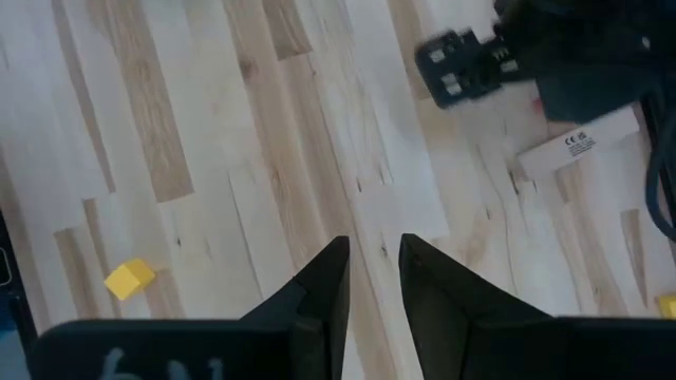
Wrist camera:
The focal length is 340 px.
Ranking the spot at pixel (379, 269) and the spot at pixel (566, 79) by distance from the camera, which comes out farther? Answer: the spot at pixel (379, 269)
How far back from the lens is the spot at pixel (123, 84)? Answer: 15.3 inches
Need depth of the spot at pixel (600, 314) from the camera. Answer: 14.4 inches
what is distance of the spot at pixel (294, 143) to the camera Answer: 15.0 inches
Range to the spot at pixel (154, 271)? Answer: 15.5 inches
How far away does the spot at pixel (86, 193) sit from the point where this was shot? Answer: 15.6 inches
